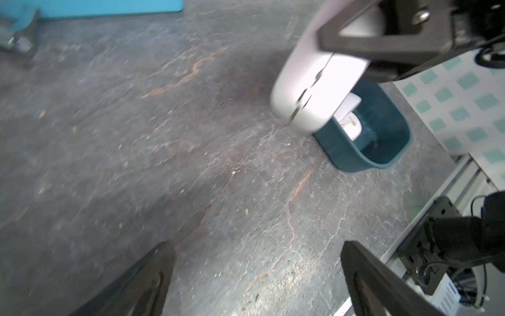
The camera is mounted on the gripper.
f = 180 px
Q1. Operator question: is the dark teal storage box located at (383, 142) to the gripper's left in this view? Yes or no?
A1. No

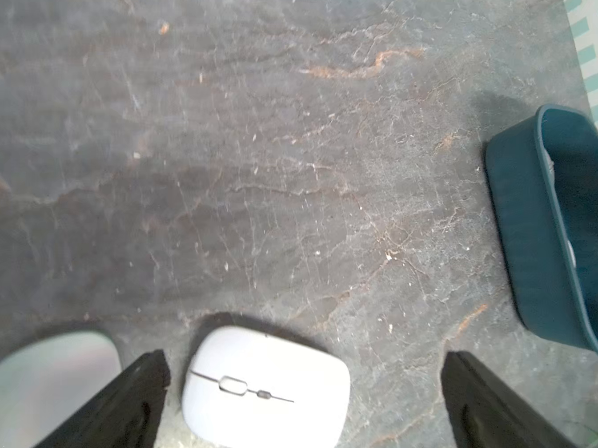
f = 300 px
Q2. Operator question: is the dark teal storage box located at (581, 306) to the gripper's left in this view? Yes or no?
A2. No

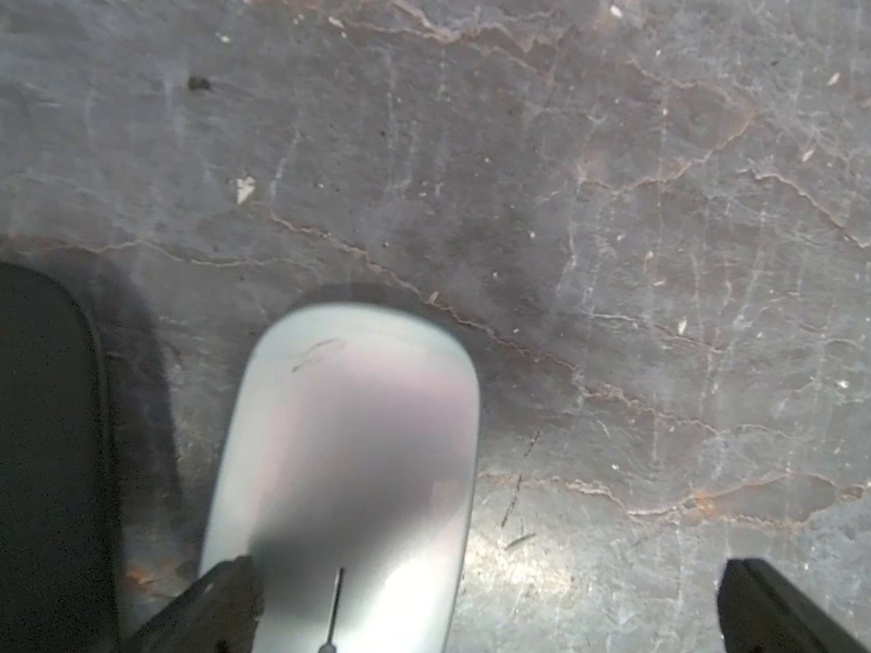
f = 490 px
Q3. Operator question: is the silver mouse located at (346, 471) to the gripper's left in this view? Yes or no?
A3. Yes

